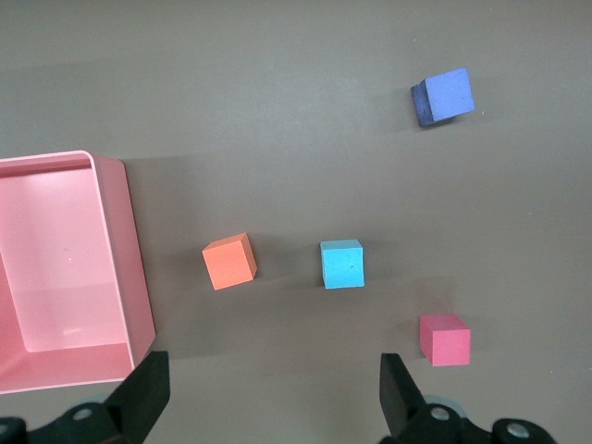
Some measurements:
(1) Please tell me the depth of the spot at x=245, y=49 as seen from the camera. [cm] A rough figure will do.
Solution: 53 centimeters
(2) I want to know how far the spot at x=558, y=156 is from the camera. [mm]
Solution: 556 millimeters
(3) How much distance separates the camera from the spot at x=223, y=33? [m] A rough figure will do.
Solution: 0.52 meters
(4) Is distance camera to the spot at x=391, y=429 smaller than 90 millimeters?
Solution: no
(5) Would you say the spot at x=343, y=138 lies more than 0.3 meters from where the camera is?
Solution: yes
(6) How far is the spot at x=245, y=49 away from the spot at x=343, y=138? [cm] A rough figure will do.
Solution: 20 centimeters
